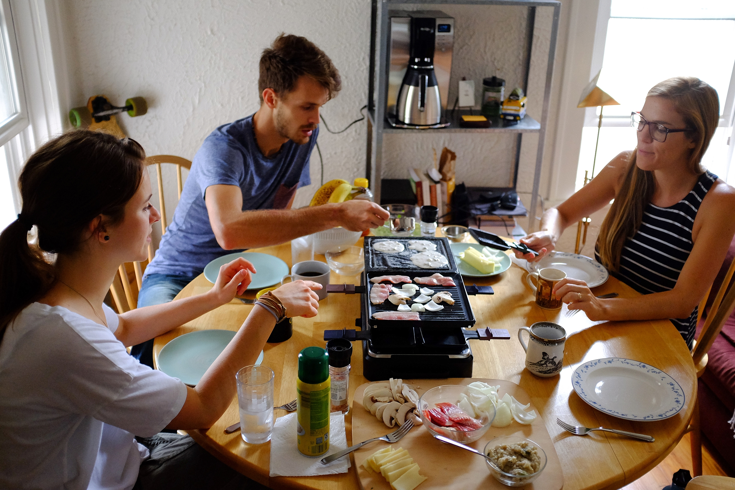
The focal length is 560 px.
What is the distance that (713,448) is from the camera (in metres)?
2.09

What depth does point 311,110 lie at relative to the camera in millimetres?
1990

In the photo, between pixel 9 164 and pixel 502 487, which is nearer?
pixel 502 487

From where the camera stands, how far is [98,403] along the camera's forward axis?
0.94m

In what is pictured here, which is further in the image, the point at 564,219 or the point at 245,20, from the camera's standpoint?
the point at 245,20

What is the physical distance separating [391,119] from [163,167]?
1.16 meters

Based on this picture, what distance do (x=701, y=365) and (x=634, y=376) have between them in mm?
656

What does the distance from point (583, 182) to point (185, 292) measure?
7.58 feet

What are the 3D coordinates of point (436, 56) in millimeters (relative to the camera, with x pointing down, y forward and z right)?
(-850, 2543, 311)

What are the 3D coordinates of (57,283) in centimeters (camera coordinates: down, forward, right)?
(7, 104, -57)

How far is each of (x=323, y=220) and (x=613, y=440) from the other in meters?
1.00

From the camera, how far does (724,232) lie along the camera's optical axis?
1.54 m

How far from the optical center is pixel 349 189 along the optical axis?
2061 mm

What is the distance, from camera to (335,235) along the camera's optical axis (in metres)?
1.78

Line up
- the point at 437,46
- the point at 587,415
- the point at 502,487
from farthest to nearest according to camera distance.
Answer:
1. the point at 437,46
2. the point at 587,415
3. the point at 502,487

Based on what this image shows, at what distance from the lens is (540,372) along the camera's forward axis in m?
1.21

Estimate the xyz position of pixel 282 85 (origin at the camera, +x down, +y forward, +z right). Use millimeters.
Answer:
(-548, 1939, -292)

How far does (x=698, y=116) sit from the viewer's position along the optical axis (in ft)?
5.27

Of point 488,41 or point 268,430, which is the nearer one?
point 268,430

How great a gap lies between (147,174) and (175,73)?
1676 mm

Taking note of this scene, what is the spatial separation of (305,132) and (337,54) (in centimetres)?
82

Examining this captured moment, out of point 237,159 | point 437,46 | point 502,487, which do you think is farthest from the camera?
point 437,46

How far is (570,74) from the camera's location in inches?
109
